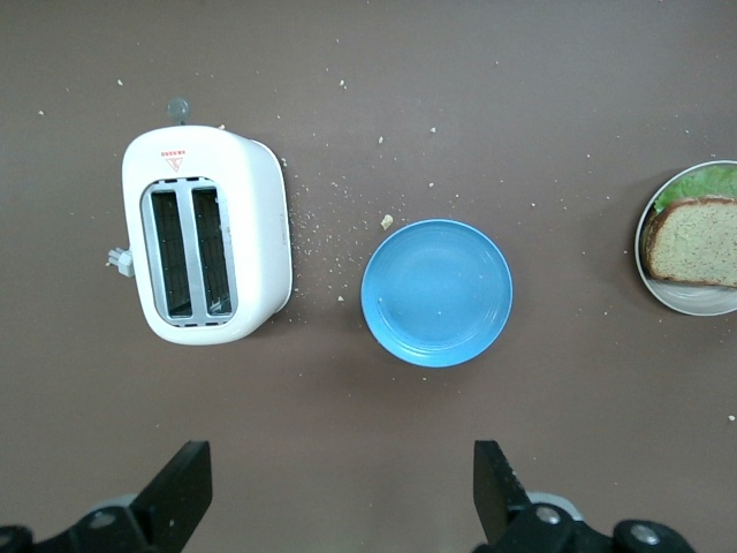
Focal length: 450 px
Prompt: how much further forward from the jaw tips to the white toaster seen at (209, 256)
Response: About 30.2 centimetres, forward only.

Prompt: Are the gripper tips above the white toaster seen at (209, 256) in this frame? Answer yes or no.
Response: No.

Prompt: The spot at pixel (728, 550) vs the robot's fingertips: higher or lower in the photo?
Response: In the photo, the spot at pixel (728, 550) appears lower than the robot's fingertips.

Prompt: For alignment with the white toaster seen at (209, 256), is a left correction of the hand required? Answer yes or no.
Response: yes

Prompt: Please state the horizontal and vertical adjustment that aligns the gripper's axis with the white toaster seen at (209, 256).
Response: Move the gripper 15.9 centimetres left and 6.2 centimetres up.

